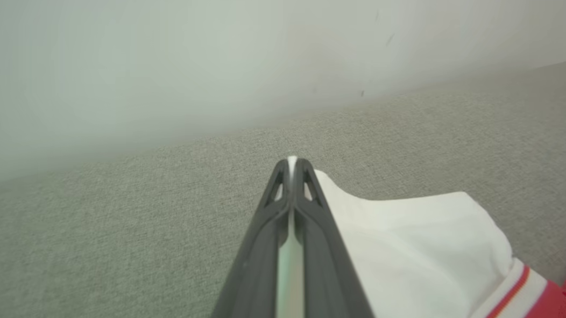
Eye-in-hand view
| distance from camera to point 452,15 (millimeters) | 367 |
| point 11,72 range from camera (millimeters) | 251 |
| viewer distance to point 218,221 (millimeters) | 165 |
| front-most of point 470,112, point 85,228 | point 85,228 |
| range to point 116,221 (millimeters) | 167 |
| distance point 158,22 to point 11,72 (millimeters) | 157 |
| viewer distance to point 158,22 (millimeters) | 263 |
